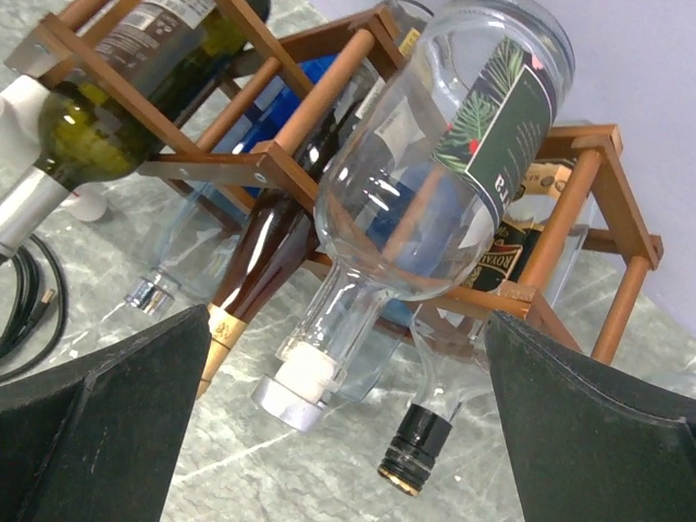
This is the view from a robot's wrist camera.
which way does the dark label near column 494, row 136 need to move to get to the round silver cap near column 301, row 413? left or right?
Left.
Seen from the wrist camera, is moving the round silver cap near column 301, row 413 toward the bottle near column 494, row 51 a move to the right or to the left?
Right.
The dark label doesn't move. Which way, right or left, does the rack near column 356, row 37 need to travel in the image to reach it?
Right.
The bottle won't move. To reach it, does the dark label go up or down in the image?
Up.
